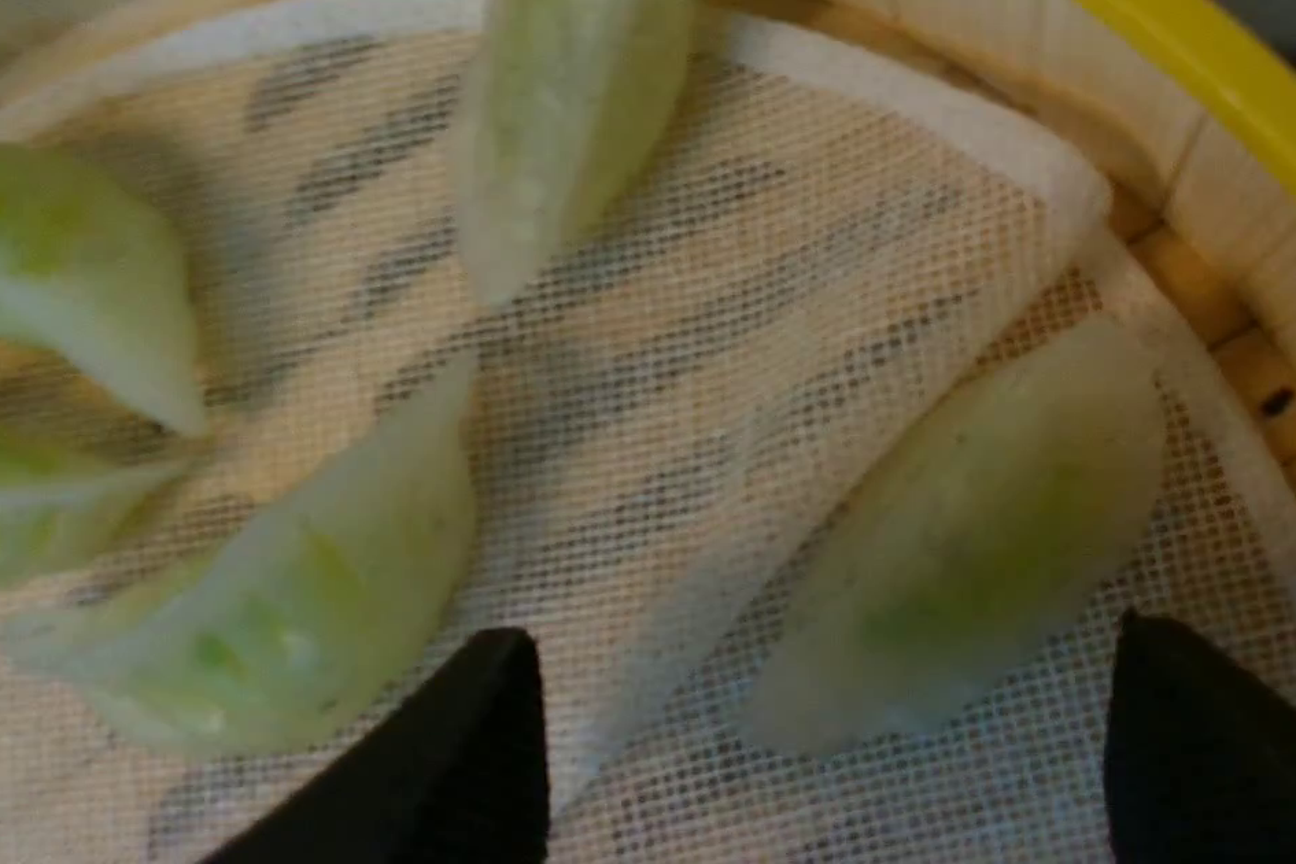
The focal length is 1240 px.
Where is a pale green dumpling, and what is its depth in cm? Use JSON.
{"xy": [30, 258], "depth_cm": 14.0}
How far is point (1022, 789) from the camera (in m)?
0.129
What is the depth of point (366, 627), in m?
0.135
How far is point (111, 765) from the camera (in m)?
0.153
